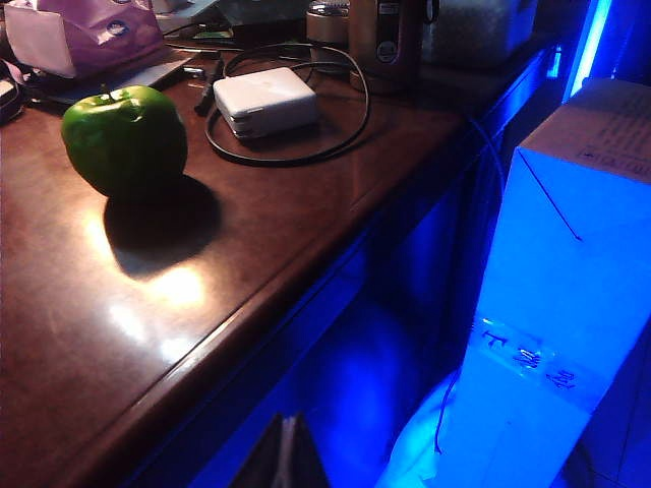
**Question:** Which side would I find the white power brick at 265,99 on relative to my fingers, left or right?
**Answer:** Left

**Question:** Determine the axial distance between the fingertips and the white power brick at 265,99. Give it in cm.
**Answer:** Approx. 35.0 centimetres

